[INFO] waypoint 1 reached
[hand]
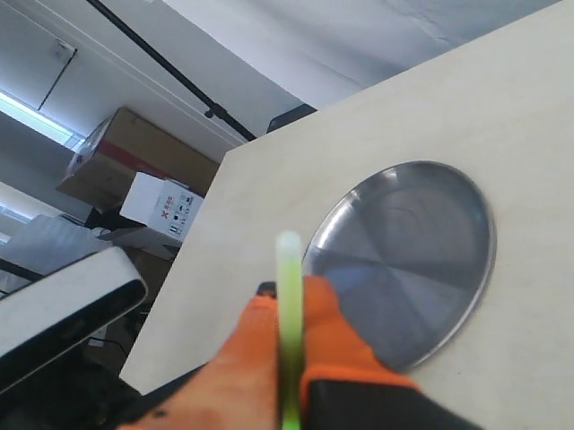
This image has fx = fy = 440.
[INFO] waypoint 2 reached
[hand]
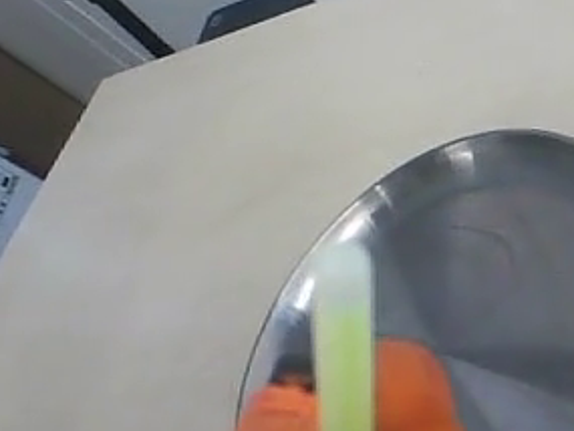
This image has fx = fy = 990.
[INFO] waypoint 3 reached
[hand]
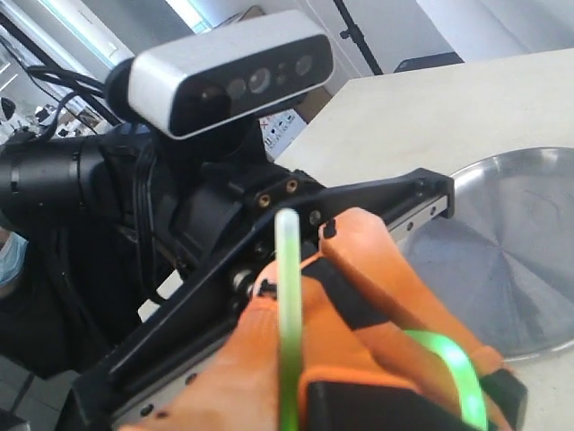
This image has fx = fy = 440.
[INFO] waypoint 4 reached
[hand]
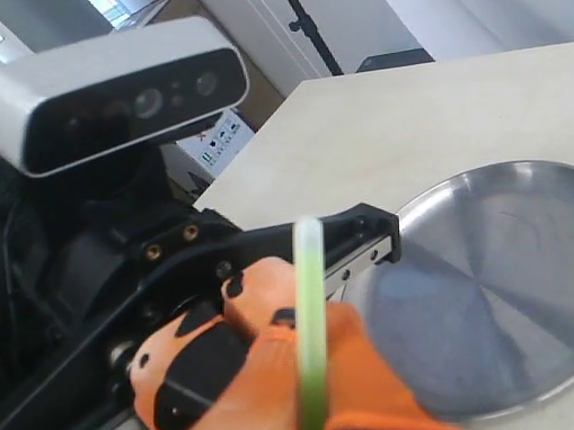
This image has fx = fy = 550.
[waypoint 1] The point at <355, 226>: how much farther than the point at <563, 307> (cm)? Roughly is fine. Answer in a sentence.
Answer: Behind the point at <563, 307>, at a greater camera distance, sits the point at <355, 226>, by 20 cm.
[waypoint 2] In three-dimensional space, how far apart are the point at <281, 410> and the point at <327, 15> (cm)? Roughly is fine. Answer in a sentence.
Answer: The Euclidean distance from the point at <281, 410> to the point at <327, 15> measures 67 cm.
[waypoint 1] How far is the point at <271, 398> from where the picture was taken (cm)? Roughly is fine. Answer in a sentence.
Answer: The estimated depth of the point at <271, 398> from the camera is 7 cm.
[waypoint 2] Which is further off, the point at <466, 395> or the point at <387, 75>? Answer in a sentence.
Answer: Of the point at <466, 395> and the point at <387, 75>, the one farther from the camera is the point at <387, 75>.
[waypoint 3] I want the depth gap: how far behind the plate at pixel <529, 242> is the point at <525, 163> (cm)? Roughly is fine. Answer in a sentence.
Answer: Relative to the camera, the point at <525, 163> is deeper than the plate at pixel <529, 242> by 6 cm.
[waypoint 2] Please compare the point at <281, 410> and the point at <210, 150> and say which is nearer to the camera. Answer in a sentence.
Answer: Of the point at <281, 410> and the point at <210, 150>, nearest the camera position is the point at <281, 410>.
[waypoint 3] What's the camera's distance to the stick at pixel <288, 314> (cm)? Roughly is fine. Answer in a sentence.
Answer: Along the camera's viewing axis, the stick at pixel <288, 314> is 9 cm out.
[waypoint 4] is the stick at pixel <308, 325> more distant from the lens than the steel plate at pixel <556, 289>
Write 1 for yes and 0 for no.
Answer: 0
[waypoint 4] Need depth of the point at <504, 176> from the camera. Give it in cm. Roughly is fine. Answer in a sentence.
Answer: The range from the camera to the point at <504, 176> is 50 cm.
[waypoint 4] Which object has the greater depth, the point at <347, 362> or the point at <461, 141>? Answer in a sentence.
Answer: Out of the point at <347, 362> and the point at <461, 141>, the one further from the camera is the point at <461, 141>.
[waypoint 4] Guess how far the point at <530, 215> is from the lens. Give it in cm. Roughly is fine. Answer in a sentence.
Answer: The point at <530, 215> sits 46 cm from the camera.
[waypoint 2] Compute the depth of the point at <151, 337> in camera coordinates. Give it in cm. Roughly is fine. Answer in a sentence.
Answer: Relative to the camera, the point at <151, 337> sits at a depth of 66 cm.
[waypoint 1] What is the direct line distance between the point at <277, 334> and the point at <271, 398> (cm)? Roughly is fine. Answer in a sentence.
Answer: Taking depth into account, the point at <277, 334> and the point at <271, 398> are 2 cm apart.
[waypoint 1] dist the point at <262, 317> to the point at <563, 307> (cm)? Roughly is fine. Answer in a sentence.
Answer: In the real scene, the point at <262, 317> and the point at <563, 307> are separated by 32 cm, point to point.
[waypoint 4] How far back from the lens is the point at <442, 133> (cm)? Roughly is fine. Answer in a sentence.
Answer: Relative to the camera, the point at <442, 133> sits at a depth of 63 cm.
